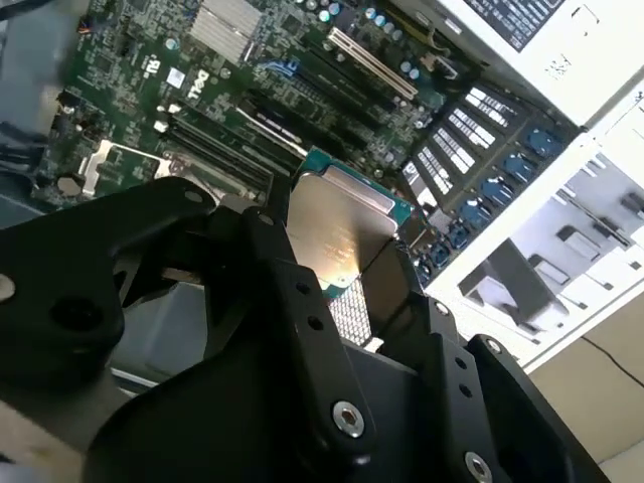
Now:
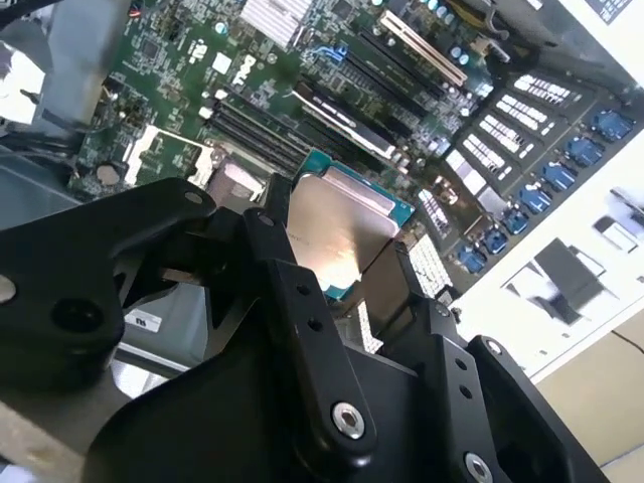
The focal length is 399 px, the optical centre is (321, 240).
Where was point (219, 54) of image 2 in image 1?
[173, 69]
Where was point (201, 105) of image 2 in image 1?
[156, 119]
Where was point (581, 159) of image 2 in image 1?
[516, 176]
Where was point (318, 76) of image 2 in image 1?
[271, 91]
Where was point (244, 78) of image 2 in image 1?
[198, 93]
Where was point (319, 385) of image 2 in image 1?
on the gripper
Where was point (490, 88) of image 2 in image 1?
[442, 101]
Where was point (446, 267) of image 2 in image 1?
hidden
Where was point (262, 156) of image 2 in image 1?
[220, 168]
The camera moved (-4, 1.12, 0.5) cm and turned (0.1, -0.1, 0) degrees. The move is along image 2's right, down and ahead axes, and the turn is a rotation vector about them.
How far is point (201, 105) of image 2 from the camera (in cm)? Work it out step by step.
Match in image 1: (156, 119)
Lens distortion: small
With the camera's turn undone = (156, 119) rotated by (-0.1, 0.1, 0) degrees = (157, 120)
Disparity in x = 157 - 201 = -44 px
Pixels from centre = 157 - 321 = -164 px
Depth = (focal length * move right - pixels from centre * move ahead) / disparity = (399 * (-4) - (-164) * 0.5) / (-44) = (-1596 - (-82)) / (-44) = -1514 / (-44) = 34.4 cm
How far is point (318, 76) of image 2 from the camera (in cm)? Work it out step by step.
Match in image 1: (271, 91)
Lens distortion: small
With the camera's turn undone = (271, 91) rotated by (-0.1, 0.1, 0) degrees = (272, 92)
Disparity in x = 272 - 318 = -46 px
Pixels from centre = 272 - 321 = -49 px
Depth = (focal length * move right - pixels from centre * move ahead) / disparity = (399 * (-4) - (-49) * 0.5) / (-46) = (-1596 - (-24.5)) / (-46) = -1571.5 / (-46) = 34.2 cm
